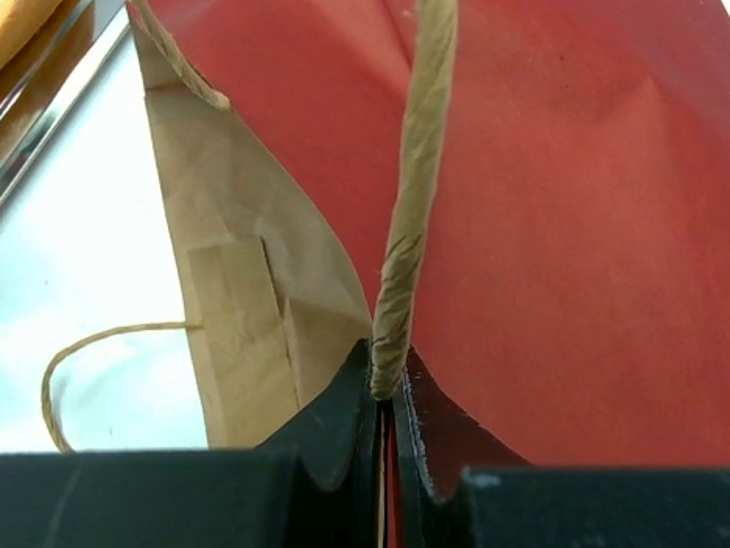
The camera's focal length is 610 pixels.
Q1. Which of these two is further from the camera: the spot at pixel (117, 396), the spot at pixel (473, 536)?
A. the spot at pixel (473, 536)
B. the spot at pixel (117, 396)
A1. B. the spot at pixel (117, 396)

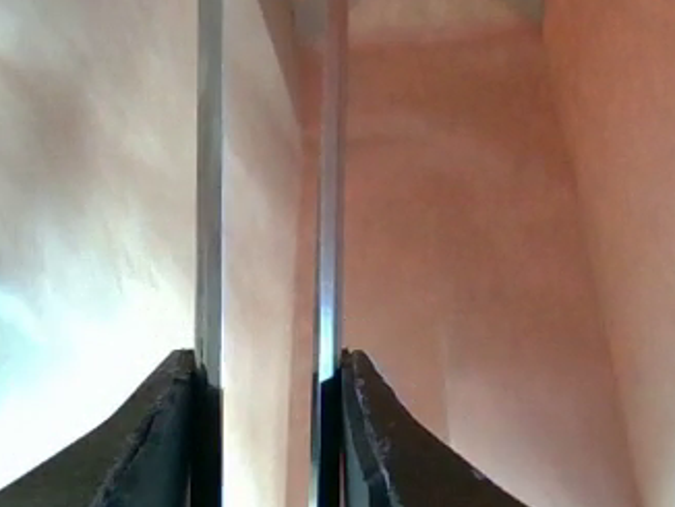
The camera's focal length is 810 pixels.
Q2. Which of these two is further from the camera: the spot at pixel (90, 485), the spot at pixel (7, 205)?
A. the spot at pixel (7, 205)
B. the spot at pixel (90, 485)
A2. A. the spot at pixel (7, 205)

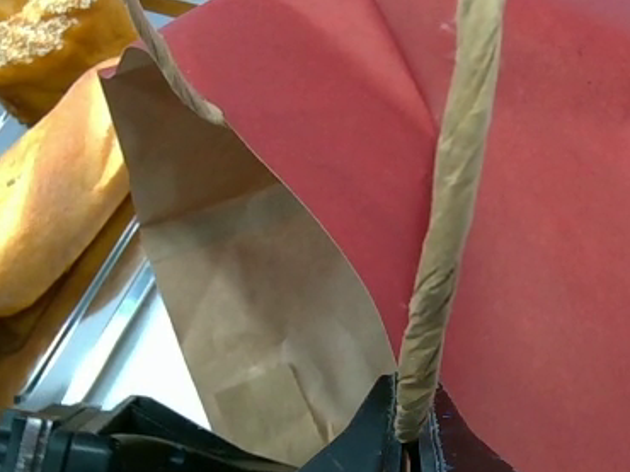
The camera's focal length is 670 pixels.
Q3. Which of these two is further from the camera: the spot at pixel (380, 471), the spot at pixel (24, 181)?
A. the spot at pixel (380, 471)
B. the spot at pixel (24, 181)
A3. B. the spot at pixel (24, 181)

